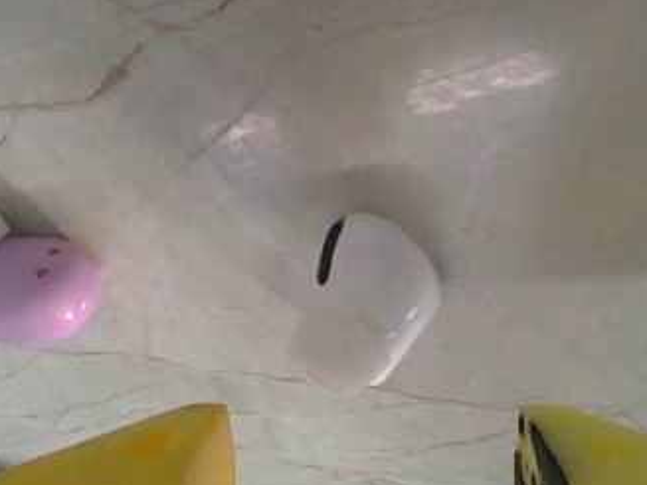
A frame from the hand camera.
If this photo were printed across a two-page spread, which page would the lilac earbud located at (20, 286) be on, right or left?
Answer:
left
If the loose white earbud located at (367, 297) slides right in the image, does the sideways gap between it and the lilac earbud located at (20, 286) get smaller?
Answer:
no
